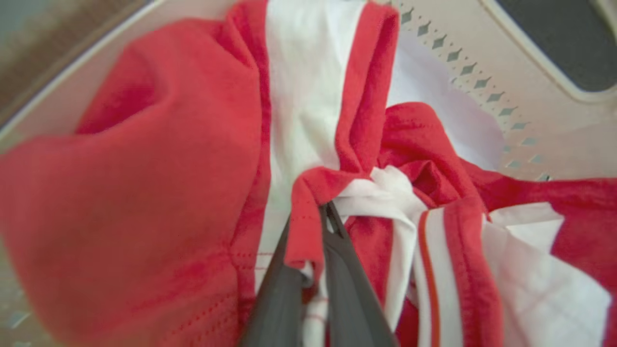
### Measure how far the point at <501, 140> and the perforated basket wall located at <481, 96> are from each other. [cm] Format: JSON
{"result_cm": 3.5}

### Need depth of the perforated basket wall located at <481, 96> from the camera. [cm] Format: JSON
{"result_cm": 14.7}

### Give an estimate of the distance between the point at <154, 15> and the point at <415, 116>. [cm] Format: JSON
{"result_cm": 13.3}

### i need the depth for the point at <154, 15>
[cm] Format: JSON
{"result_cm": 8.2}

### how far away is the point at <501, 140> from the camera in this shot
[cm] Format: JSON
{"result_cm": 15.6}

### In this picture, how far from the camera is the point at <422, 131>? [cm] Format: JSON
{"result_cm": 13.2}

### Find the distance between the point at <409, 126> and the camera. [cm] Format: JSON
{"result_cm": 13.5}

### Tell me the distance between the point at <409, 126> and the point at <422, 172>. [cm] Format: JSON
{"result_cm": 2.8}

